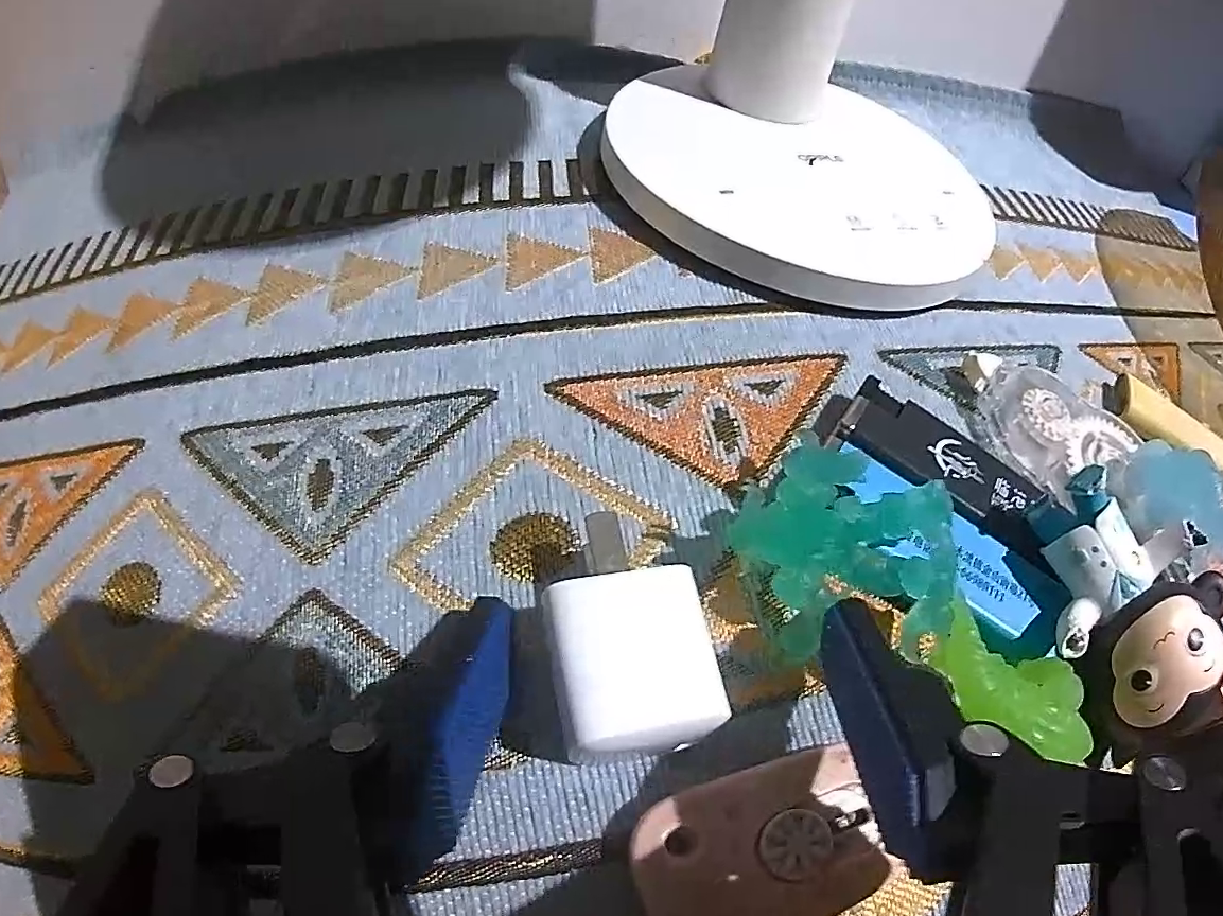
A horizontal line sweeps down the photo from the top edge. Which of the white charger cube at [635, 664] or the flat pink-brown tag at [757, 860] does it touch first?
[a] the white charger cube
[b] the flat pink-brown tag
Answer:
a
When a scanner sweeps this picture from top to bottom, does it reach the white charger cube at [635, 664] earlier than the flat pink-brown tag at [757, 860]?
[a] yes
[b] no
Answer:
a
